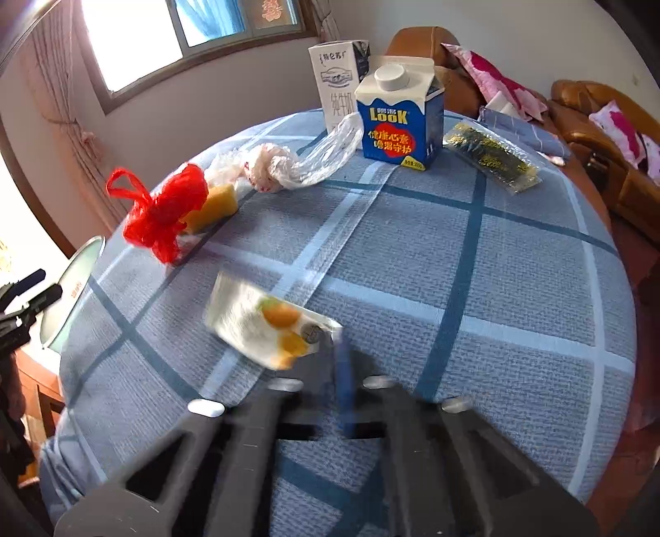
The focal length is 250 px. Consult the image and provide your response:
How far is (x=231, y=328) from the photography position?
13.9cm

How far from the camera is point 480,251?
15.2 cm

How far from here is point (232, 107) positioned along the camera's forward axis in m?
1.330

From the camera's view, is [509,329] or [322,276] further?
[322,276]

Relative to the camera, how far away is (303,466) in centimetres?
9.3

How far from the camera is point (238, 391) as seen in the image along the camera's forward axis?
12.5 centimetres

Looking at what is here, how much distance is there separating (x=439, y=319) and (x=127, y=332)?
23.8 centimetres

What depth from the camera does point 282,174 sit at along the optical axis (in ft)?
0.690

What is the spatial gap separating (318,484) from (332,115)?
0.327 metres

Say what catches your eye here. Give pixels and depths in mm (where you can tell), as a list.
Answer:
- yellow sponge (212, 206): 218 mm
- white snack wrapper (264, 326): 132 mm
- clear bag (296, 160)
- blue checked tablecloth (474, 289): 135 mm
- red plastic bag (165, 210): 181 mm
- white milk box (336, 78): 216 mm

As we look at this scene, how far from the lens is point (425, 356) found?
11.9cm

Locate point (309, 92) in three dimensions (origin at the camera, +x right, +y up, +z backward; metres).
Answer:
(-0.147, 1.561, -1.837)

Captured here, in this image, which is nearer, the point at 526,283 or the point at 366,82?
the point at 526,283

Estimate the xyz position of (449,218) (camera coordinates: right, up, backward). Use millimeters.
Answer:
(94, 40, -177)

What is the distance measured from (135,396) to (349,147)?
0.254 metres

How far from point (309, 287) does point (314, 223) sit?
6.3cm

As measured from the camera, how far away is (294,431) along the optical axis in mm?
66

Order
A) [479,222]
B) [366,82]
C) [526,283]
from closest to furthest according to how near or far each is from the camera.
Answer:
[526,283], [479,222], [366,82]
